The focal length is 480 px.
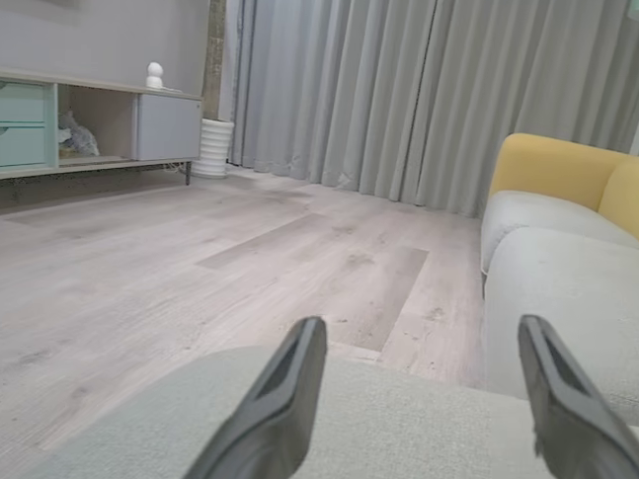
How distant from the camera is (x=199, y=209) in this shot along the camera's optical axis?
2.506m

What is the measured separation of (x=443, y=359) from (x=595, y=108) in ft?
9.335

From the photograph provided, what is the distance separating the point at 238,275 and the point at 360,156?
2283 millimetres

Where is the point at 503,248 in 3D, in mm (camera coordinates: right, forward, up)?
(553, 1406, -22)

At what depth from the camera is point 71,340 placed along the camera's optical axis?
1.163 metres

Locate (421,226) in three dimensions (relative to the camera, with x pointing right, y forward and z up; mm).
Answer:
(627, 2977, 84)

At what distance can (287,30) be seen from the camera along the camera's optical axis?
3.769 metres

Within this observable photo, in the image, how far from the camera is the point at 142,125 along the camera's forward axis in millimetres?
2519

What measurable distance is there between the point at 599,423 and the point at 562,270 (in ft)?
3.304

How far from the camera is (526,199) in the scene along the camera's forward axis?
2.218 metres

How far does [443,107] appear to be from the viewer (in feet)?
11.606

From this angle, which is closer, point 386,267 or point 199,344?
point 199,344

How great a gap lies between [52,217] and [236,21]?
2378 millimetres

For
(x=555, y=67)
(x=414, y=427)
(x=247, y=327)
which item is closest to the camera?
(x=414, y=427)

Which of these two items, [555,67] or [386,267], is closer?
[386,267]

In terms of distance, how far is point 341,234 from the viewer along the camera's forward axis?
96.91 inches

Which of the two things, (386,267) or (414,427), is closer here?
(414,427)

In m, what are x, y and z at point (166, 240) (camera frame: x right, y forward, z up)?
(-0.559, 1.964, -0.011)

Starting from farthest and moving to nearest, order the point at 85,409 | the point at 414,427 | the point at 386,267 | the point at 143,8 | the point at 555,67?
the point at 555,67
the point at 143,8
the point at 386,267
the point at 85,409
the point at 414,427

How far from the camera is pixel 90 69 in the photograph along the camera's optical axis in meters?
2.656

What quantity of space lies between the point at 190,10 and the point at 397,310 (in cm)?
256.5

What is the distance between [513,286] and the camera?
0.989m

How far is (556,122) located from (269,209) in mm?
2148
